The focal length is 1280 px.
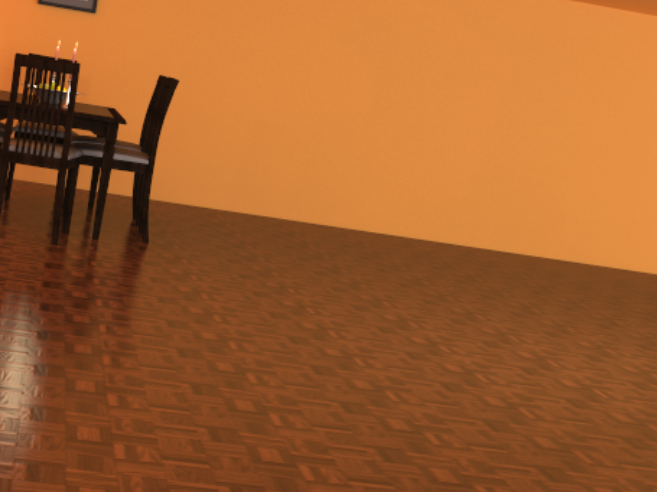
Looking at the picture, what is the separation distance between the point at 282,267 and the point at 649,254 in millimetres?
3689

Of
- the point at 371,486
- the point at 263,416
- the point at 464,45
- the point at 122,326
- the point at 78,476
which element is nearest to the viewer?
the point at 78,476

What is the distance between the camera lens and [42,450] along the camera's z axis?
2.69 metres

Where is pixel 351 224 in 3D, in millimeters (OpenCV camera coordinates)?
(149, -144, 8427)

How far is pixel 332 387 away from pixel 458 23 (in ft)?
16.5

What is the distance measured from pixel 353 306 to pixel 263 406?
192cm

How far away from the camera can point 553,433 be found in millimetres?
3692

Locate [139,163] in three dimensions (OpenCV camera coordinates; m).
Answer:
(-0.90, -0.39, 6.07)

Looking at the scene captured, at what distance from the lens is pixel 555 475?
10.7 ft

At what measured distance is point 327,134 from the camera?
830cm

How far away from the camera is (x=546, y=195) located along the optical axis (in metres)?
8.67

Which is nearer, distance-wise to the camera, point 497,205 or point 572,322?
point 572,322

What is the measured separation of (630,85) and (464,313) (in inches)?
143

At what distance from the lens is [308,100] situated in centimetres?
824

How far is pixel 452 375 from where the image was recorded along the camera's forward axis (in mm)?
4249

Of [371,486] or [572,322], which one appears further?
[572,322]

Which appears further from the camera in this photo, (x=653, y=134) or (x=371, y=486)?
(x=653, y=134)

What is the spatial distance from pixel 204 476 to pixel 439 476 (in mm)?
617

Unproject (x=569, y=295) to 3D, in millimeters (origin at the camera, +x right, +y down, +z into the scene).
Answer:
(1279, 258, 6929)

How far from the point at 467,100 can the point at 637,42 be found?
4.03ft

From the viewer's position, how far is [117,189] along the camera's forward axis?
8.08 metres

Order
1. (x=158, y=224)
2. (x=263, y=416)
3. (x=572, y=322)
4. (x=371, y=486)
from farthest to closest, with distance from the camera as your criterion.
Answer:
(x=158, y=224) > (x=572, y=322) > (x=263, y=416) > (x=371, y=486)

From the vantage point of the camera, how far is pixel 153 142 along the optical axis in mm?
6071
